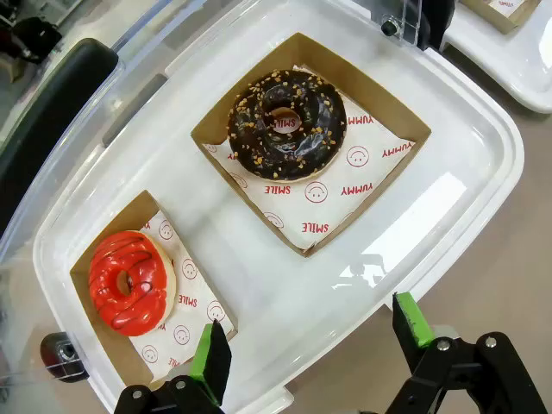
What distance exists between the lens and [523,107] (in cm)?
21.3

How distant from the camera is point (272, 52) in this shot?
234 millimetres

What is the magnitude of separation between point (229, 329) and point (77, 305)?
0.180 meters

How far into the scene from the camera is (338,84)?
24.2 centimetres

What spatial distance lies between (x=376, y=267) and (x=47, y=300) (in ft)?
1.207

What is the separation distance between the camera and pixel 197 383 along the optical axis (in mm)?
91

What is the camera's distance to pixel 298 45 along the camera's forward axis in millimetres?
237

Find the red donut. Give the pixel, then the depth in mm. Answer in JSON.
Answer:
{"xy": [130, 281], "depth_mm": 246}

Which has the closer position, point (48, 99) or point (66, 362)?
point (48, 99)

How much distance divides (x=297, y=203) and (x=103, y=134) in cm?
22.8

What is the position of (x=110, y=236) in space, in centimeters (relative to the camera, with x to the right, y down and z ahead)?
(-14.7, 2.2, 25.2)

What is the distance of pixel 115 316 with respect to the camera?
237 mm

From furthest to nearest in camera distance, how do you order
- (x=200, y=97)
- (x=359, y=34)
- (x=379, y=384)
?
1. (x=200, y=97)
2. (x=359, y=34)
3. (x=379, y=384)

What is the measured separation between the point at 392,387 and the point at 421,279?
99mm

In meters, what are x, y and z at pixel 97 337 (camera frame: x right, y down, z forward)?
(-0.184, 0.130, 0.267)

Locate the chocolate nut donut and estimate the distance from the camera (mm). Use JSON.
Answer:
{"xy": [286, 126], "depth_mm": 235}

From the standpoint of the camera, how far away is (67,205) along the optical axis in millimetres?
301

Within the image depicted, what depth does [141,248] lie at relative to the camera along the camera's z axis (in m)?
0.240

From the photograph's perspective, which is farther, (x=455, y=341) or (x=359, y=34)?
(x=359, y=34)
